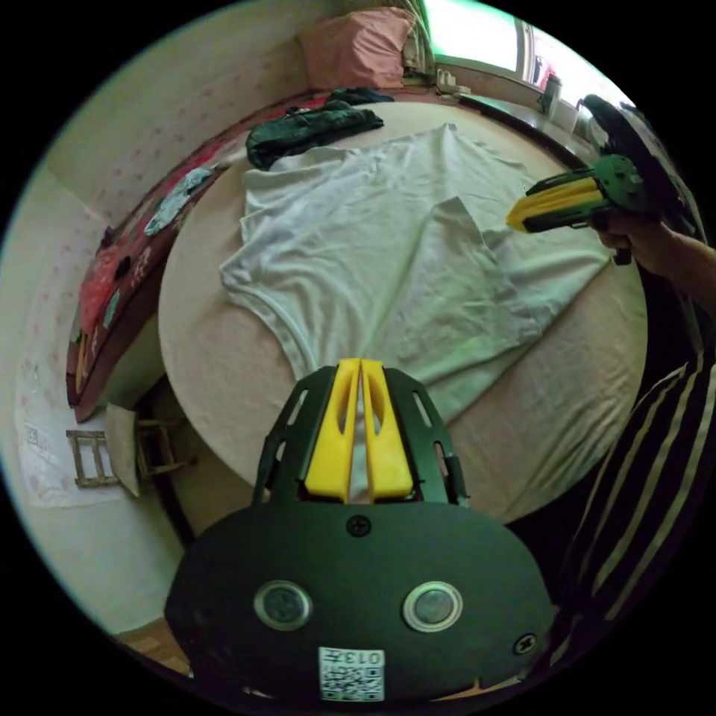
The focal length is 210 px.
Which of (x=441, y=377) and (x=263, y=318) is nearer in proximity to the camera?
(x=441, y=377)

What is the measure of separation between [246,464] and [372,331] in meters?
0.179

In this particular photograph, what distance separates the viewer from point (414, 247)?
0.616ft

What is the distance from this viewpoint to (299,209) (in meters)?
0.220

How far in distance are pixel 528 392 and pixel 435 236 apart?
173mm

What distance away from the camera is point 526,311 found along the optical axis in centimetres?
14.9

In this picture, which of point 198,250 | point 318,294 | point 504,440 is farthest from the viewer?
point 198,250

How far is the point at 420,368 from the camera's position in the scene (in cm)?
16.2

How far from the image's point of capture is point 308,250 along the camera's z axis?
0.205 metres

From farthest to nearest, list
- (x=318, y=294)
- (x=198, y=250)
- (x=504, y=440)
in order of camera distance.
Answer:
1. (x=198, y=250)
2. (x=318, y=294)
3. (x=504, y=440)

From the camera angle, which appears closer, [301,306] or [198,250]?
[301,306]

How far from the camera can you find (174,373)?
21.4cm

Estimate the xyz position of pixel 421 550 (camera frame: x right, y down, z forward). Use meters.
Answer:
(0.015, 0.046, 0.039)

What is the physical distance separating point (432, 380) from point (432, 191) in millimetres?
229

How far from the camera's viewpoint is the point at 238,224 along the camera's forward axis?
24.2cm

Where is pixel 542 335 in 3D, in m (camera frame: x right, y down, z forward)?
(0.174, -0.027, 0.157)

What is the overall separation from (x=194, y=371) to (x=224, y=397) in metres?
0.064

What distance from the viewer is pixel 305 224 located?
21.6 cm

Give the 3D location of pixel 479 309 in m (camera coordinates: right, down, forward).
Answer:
(0.103, -0.047, 0.163)

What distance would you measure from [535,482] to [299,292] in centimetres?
29.5

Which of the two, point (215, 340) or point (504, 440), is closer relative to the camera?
point (504, 440)

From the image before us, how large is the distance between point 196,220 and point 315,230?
0.313 meters

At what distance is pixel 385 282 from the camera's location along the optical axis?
0.186 meters
